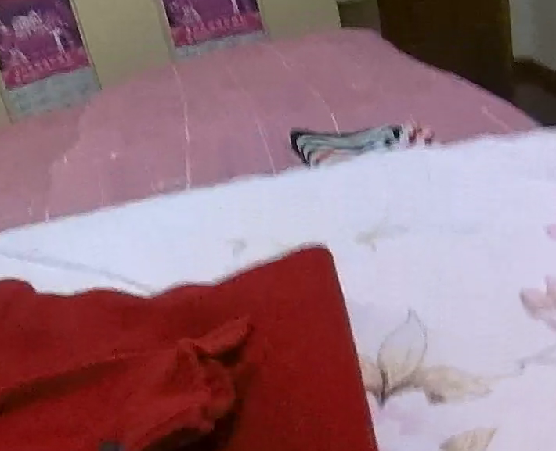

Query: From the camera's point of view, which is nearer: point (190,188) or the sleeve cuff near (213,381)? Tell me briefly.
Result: The sleeve cuff near (213,381) is in front.
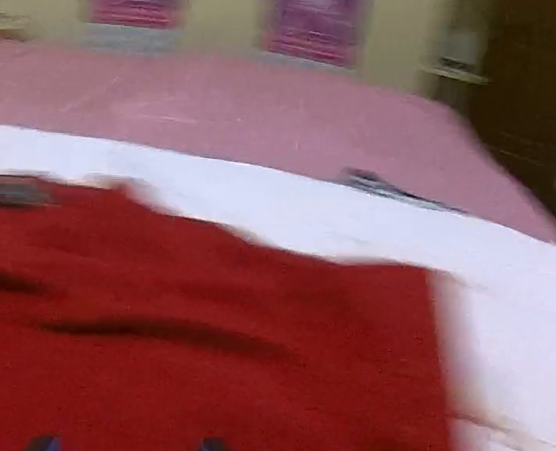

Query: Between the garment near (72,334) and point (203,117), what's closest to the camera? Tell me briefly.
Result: That would be the garment near (72,334).
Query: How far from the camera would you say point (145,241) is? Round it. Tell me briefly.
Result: Somewhere near 25cm.
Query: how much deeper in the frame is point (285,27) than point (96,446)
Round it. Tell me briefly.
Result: Roughly 229cm.
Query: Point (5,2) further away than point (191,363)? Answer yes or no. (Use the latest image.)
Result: yes
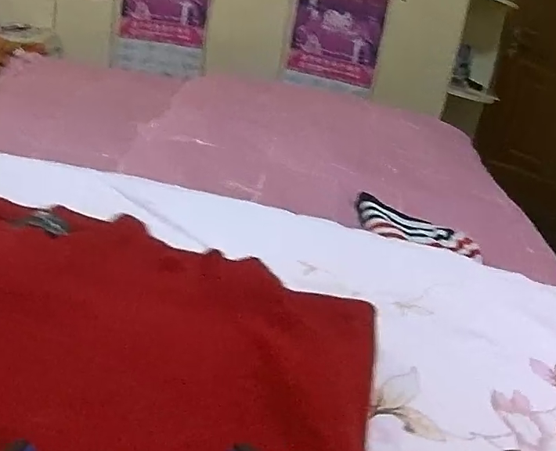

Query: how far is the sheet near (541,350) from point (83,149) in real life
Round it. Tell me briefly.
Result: Somewhere around 111cm.
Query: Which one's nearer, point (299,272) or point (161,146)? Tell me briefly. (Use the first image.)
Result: Point (299,272), it seems.
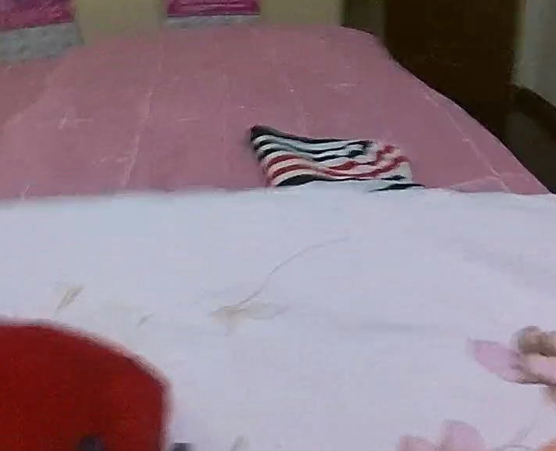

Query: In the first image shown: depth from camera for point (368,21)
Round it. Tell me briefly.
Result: Looks like 290cm.
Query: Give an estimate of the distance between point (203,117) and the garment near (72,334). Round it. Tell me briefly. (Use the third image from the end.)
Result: Close to 105cm.
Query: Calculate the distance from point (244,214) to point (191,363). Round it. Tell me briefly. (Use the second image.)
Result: Straight line: 15cm.
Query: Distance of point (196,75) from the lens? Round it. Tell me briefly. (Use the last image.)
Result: I'd say 130cm.
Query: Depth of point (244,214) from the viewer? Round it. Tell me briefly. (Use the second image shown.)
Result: About 33cm.
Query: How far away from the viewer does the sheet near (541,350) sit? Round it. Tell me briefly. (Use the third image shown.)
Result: That's 36cm.
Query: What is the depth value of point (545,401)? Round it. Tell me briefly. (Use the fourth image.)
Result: 18cm or so.
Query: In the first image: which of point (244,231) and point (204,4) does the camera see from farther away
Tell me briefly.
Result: Point (204,4) is further.
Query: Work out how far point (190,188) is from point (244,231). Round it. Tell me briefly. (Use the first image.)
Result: roughly 64cm
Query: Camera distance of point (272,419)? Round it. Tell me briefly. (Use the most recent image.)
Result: It's about 17cm away.
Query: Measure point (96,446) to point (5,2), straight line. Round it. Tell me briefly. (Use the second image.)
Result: That's roughly 268cm.
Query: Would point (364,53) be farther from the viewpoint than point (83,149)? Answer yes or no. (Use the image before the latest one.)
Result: yes
